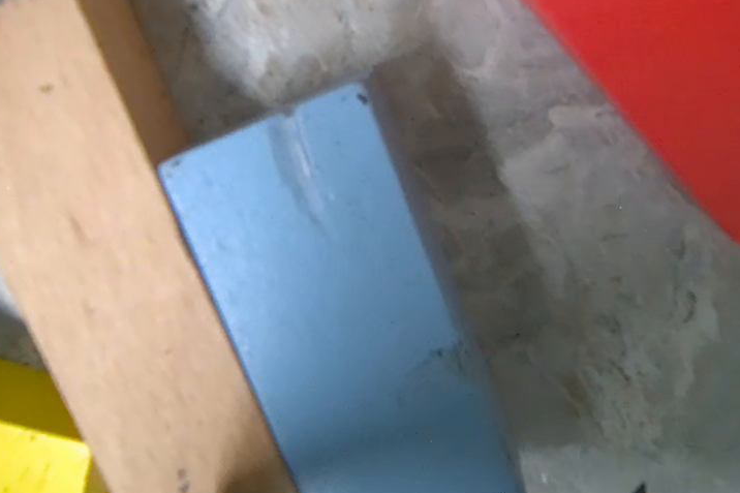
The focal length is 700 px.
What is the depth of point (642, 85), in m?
0.084
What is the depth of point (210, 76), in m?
0.099
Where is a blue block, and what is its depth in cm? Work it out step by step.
Pixel: (291, 202)
Endpoints: (247, 375), (448, 293)
Span in the image = sqrt((448 - 247)**2 + (375 - 293)**2) = 217 px
Physical span ~ 2.8 cm
Distance = focal length * physical span / span in the image = 700 * 2.8 / 217 = 9.0 cm
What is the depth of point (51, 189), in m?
0.087
